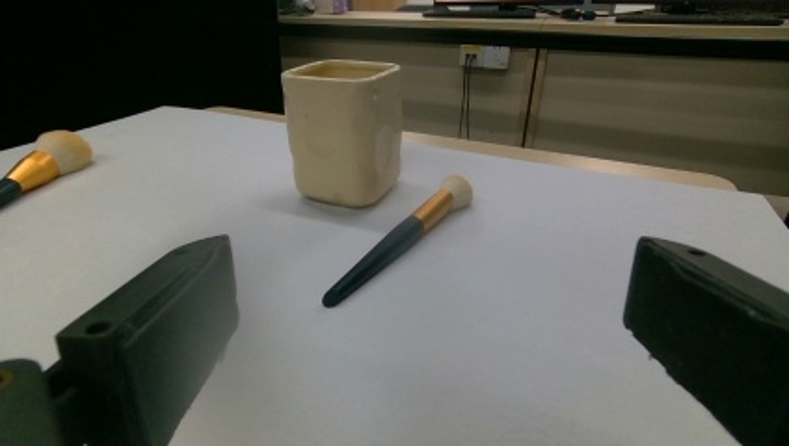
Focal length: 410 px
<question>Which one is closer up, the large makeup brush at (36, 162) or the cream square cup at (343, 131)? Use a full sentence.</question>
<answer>Between the large makeup brush at (36, 162) and the cream square cup at (343, 131), the one closer to the camera is the cream square cup.</answer>
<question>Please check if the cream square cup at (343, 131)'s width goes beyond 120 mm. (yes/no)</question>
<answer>no</answer>
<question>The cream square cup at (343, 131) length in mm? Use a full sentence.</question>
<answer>The physical length of the cream square cup at (343, 131) comes to roughly 134 mm.</answer>
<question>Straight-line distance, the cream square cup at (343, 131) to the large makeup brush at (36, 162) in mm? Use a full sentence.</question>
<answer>The 3D distance between the cream square cup at (343, 131) and the large makeup brush at (36, 162) comes to 316 mm.</answer>
